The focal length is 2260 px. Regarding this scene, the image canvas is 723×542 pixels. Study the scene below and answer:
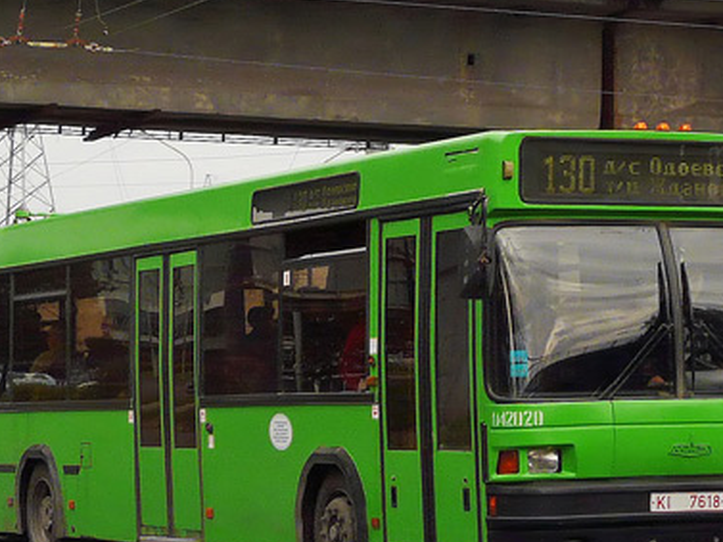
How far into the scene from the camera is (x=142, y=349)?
60.5ft

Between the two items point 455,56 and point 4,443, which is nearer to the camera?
point 4,443

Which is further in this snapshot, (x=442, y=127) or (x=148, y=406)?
(x=442, y=127)

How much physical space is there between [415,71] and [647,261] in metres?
14.9

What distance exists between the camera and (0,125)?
2908 cm

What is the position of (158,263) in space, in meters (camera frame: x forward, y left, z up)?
(18.17, 1.62, 0.06)

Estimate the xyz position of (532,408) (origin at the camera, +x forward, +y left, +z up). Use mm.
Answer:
(13533, -1020, -824)

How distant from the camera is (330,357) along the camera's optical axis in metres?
15.5

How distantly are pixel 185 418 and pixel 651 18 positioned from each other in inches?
547

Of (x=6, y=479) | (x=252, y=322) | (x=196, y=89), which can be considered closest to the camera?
(x=252, y=322)

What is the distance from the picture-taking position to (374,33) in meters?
28.5

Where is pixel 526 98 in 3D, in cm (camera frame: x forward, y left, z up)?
(2918, -214, 224)

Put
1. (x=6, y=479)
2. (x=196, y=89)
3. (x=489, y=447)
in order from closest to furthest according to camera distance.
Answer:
(x=489, y=447) < (x=6, y=479) < (x=196, y=89)

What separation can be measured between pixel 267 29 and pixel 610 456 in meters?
15.2

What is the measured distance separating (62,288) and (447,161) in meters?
6.49

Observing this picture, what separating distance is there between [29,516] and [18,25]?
784cm

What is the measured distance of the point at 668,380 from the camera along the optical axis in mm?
13839

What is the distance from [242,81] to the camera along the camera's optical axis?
27891 mm

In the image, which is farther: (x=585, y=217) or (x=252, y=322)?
(x=252, y=322)

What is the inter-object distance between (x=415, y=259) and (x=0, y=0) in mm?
13239

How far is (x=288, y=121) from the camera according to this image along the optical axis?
2816 centimetres

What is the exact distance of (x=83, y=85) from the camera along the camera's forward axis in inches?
1071

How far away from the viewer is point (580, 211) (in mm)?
13945
